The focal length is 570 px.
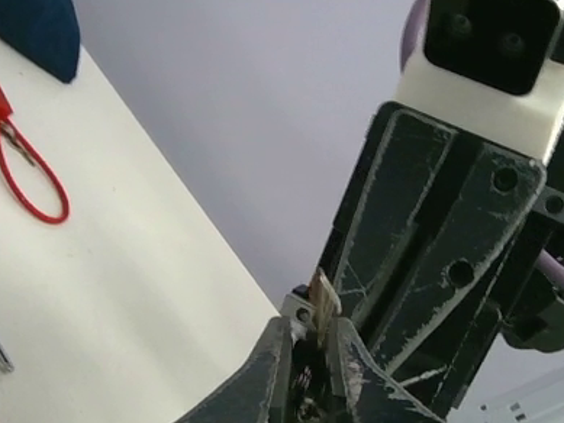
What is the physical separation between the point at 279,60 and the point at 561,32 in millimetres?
638

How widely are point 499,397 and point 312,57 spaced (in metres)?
0.495

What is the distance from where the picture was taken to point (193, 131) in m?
0.827

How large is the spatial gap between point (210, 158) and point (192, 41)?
162mm

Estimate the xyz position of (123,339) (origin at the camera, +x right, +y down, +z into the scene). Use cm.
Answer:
(-12.9, 10.6, 46.6)

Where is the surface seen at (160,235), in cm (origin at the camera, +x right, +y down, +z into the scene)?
(-13.2, 2.7, 62.8)

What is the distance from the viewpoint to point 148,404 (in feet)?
1.434

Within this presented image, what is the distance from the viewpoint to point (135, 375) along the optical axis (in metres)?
0.448

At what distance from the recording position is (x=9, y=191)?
0.469 metres

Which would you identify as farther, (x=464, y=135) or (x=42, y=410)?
(x=42, y=410)

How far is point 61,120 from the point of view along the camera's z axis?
0.612 metres

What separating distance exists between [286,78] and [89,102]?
25.5 cm

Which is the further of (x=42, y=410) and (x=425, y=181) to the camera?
(x=42, y=410)

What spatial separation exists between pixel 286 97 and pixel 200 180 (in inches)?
6.76

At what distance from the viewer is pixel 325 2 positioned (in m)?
0.757

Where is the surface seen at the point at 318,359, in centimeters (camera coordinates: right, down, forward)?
(1.0, 4.0, 14.8)

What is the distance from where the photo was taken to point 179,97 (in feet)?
2.711

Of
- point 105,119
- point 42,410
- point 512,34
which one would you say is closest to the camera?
point 512,34

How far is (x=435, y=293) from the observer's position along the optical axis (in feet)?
0.544

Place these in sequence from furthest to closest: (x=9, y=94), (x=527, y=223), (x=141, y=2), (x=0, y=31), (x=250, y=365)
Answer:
(x=141, y=2) → (x=0, y=31) → (x=9, y=94) → (x=527, y=223) → (x=250, y=365)

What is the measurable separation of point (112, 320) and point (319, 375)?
358 millimetres

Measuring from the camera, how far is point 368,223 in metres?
0.178

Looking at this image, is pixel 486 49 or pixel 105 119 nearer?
pixel 486 49
